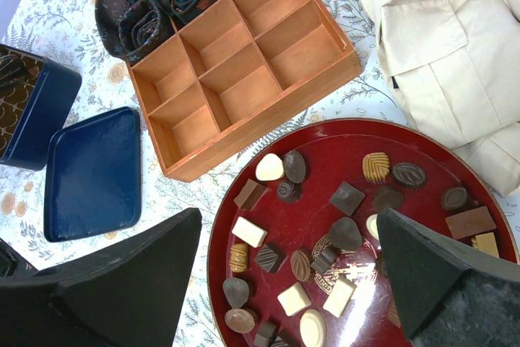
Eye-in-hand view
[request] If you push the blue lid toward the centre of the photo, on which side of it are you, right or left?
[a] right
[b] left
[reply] b
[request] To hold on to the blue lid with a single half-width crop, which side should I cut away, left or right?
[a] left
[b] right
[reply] b
